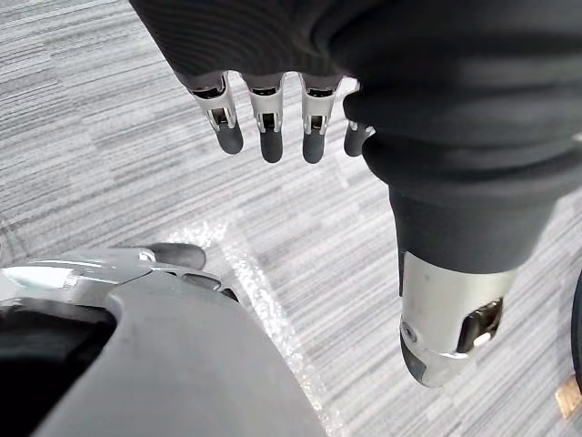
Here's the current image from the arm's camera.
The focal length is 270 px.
Is the spot at (133,61) or is the spot at (499,313) the farther one from the camera?
A. the spot at (499,313) B. the spot at (133,61)
B
Is the spot at (434,338) or is the spot at (270,320) the farther one from the camera?
A. the spot at (434,338) B. the spot at (270,320)
B
Is the spot at (235,403) or is the spot at (63,84) the farther one from the camera?
A. the spot at (235,403) B. the spot at (63,84)
B
